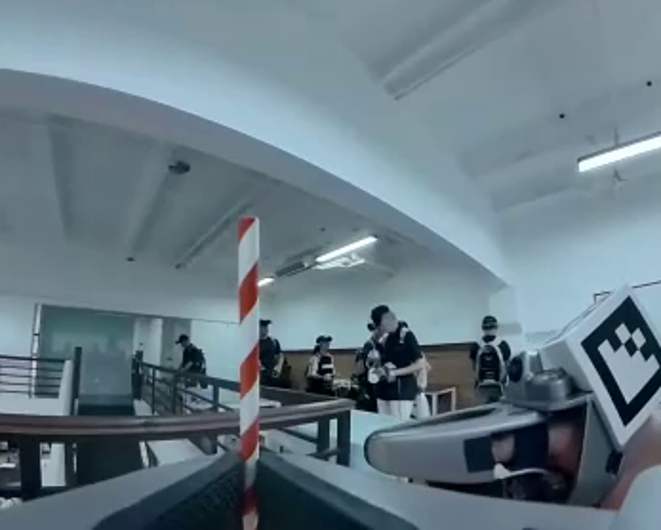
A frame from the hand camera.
which nearer point (x=151, y=203) vs point (x=115, y=60) - Point (x=115, y=60).
which nearer point (x=362, y=420) vs point (x=56, y=296) - Point (x=362, y=420).
which nearer point (x=119, y=260) vs point (x=145, y=164) - Point (x=145, y=164).
estimated 3D distance, point (x=151, y=203) to point (x=362, y=420) - 432cm.
point (x=20, y=218) distance to camera - 331cm.
